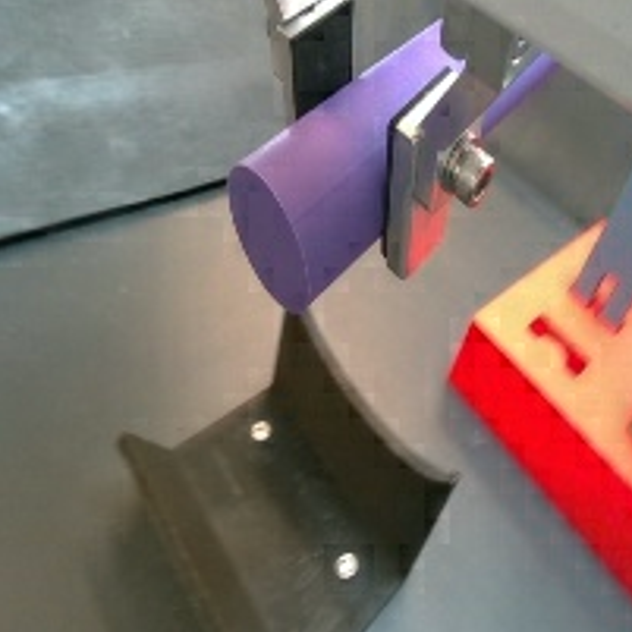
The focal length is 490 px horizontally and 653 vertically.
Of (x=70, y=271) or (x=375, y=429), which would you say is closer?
(x=375, y=429)

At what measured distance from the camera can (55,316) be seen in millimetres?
321

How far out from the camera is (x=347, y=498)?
0.284 metres

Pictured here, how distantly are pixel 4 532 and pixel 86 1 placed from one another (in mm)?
296

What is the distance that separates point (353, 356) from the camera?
0.360 m

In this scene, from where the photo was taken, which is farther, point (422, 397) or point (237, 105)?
point (237, 105)

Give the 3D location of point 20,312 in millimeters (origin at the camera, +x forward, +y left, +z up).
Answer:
(317, 186, 2)

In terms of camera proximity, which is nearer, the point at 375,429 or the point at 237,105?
the point at 375,429

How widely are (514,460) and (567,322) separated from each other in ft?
0.292

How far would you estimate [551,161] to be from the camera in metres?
0.563

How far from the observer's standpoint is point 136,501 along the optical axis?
0.871 feet

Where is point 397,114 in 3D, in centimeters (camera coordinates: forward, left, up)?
(12.0, -2.0, 3.8)

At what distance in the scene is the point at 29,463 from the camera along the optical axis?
0.265 metres

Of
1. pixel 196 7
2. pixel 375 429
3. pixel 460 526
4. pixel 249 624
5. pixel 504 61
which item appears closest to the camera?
pixel 504 61

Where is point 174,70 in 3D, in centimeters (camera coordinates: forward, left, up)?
(41.7, 12.0, 15.7)

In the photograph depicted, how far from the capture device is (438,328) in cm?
39.9

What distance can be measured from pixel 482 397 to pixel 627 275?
0.416 ft

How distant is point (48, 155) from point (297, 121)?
292 millimetres

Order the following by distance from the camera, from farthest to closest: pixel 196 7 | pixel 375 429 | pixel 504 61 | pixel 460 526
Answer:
1. pixel 196 7
2. pixel 460 526
3. pixel 375 429
4. pixel 504 61

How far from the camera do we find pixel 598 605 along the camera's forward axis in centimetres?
28.7

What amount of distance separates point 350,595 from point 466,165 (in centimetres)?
19.3

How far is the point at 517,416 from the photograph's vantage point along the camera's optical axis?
0.327 metres

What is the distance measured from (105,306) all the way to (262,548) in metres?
0.167
